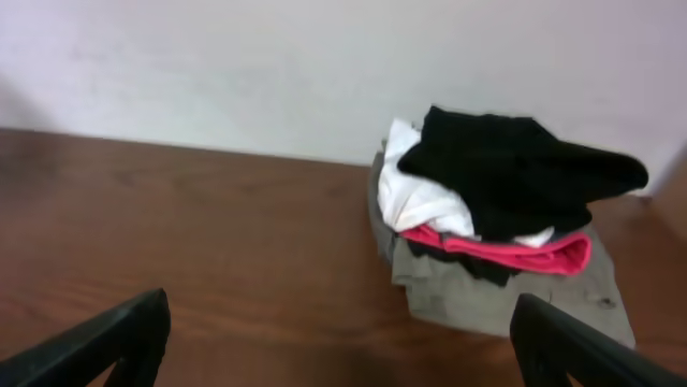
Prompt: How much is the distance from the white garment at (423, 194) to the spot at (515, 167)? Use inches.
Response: It comes to 3.7 inches.

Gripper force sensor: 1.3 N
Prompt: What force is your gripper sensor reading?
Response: My gripper force sensor is reading 1.3 N.

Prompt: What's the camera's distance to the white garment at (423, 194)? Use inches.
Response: The camera is 14.8 inches from the white garment at (423, 194).

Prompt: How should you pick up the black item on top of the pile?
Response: Pinch a loose fold of it gently and lift it slowly, so the fabrics underneath aren't dragged along.

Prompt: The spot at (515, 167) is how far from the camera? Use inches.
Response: It's 12.5 inches away.

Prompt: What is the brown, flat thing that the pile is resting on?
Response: It is a brown surface that looks like a wooden tabletop.

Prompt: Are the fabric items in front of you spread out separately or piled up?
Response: They are piled up on top of each other.

